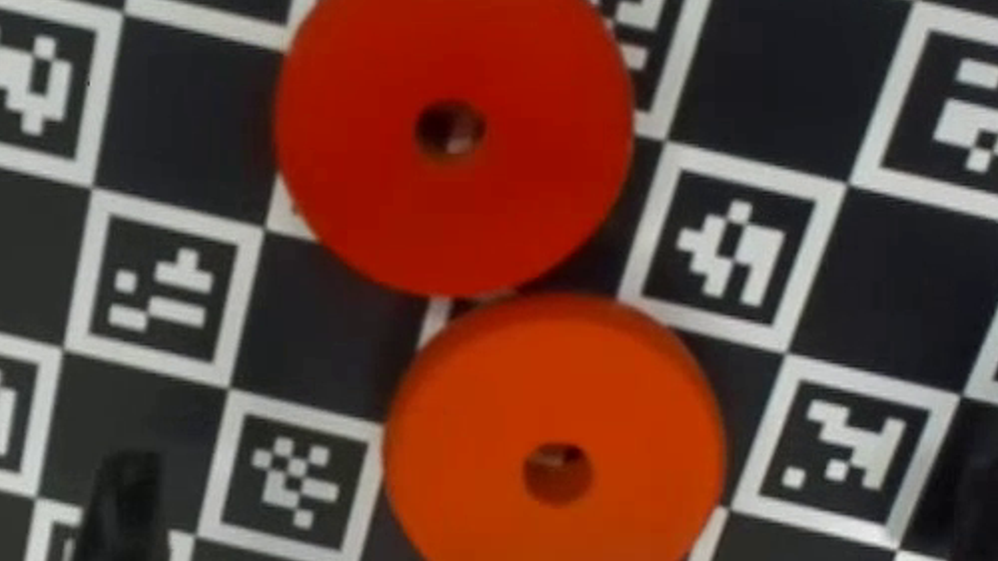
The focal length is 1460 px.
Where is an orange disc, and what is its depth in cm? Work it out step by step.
Pixel: (456, 116)
Edge pixels: (276, 118), (633, 118)
Span in pixels = 633 - 276 = 357 px
Actual span ~ 3.6 cm
Distance = focal length * actual span / span in pixels = 1460 * 3.6 / 357 = 14.7 cm
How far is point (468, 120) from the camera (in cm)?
15.6
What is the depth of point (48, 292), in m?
0.169
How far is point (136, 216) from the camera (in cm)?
16.5
